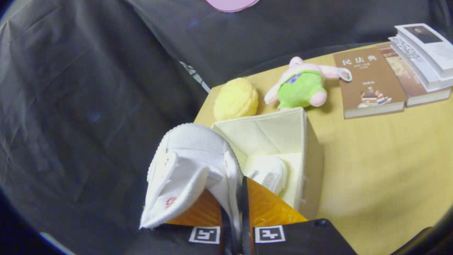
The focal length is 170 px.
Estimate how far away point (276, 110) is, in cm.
54.5
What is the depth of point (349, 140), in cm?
33.4
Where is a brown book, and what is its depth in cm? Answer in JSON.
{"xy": [367, 81], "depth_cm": 36.6}
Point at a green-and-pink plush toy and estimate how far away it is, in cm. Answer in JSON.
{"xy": [302, 87], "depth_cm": 41.2}
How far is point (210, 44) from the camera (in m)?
0.86
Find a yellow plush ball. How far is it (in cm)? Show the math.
Pixel: (235, 98)
Edge pixels: (213, 102), (258, 94)
Size in the image = √((258 - 213)² + (102 - 94)²) = 46 px
Real size ≈ 16.1 cm
Depth = focal length × real size / size in the image = 170 × 16.1 / 46 = 59.5 cm
